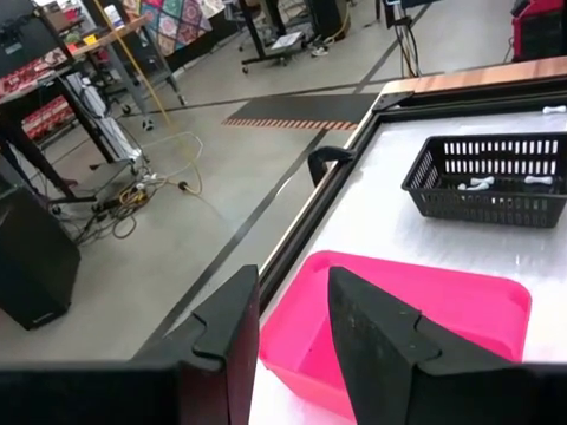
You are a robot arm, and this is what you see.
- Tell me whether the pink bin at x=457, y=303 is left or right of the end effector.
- Right
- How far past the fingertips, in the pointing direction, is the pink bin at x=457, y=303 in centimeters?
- Roughly 17.7 cm
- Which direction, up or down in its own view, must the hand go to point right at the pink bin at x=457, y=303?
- Down
